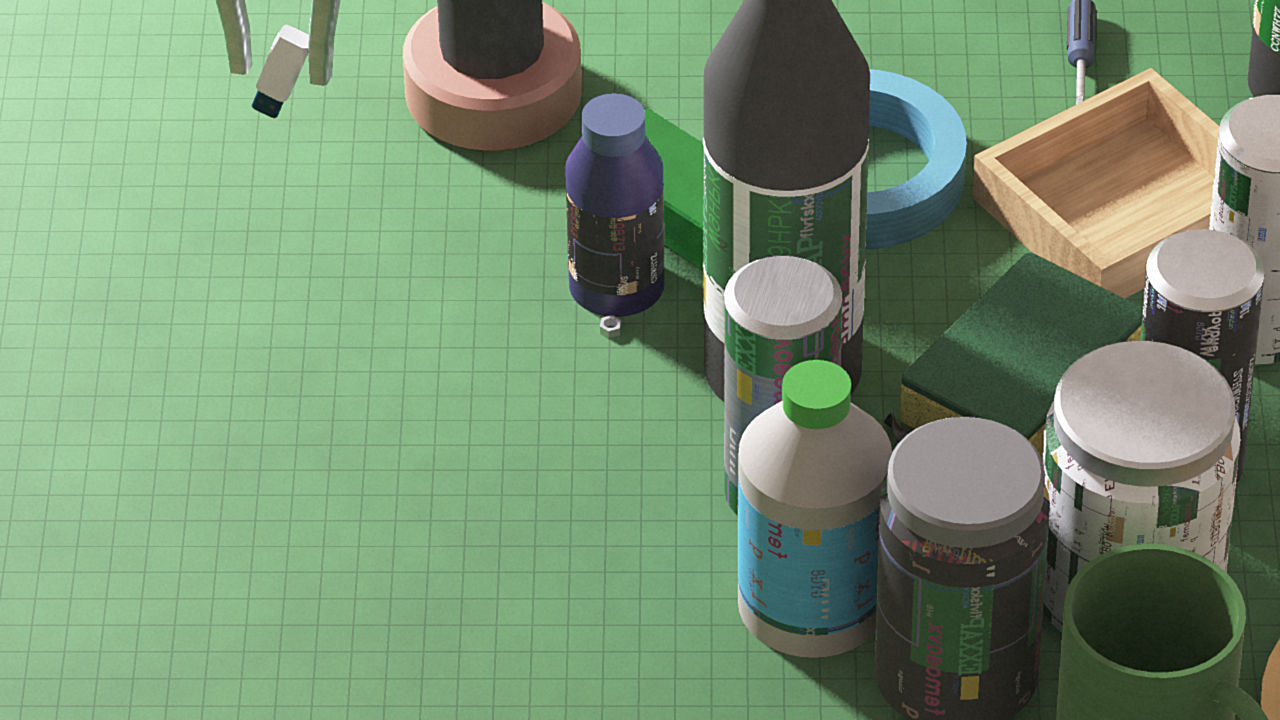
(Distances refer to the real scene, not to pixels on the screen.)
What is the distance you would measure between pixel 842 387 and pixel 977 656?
0.13 meters

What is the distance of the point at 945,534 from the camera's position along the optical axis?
7.080 ft

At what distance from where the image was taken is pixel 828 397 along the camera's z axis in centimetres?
220.1

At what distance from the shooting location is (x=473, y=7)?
248.0 centimetres

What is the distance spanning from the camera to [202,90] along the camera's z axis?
100.82 inches

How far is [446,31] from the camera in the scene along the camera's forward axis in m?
2.50

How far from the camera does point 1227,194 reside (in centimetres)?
234.4

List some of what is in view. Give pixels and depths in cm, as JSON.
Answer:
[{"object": "bottle", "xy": [811, 516], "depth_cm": 221.7}, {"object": "sponge", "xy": [1016, 348], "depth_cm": 237.8}]

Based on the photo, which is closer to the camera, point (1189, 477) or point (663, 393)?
point (1189, 477)

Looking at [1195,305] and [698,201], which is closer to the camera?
[1195,305]

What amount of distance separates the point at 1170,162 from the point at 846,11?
0.20m

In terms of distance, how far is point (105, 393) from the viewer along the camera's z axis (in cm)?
240.8

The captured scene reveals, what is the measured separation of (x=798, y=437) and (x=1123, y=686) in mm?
185

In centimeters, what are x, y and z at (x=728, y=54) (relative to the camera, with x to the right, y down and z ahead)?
(4.0, -13.8, 226.3)

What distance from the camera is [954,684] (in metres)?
2.22

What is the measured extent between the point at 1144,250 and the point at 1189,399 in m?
0.22

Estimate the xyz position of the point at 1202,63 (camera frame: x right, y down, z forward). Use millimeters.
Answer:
(287, -151, 2567)
